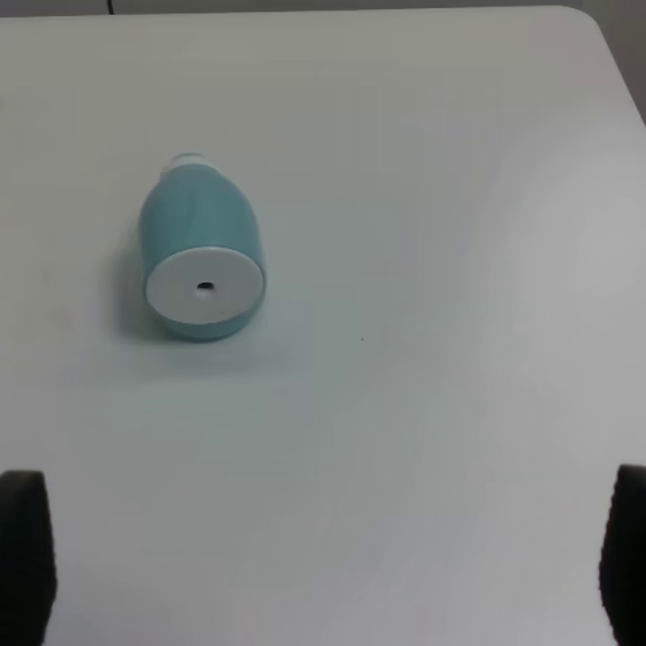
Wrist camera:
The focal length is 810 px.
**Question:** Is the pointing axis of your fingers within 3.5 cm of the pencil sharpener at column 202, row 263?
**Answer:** No

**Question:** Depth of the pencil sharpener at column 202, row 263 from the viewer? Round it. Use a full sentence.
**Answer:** The camera's distance to the pencil sharpener at column 202, row 263 comes out to 39 cm.

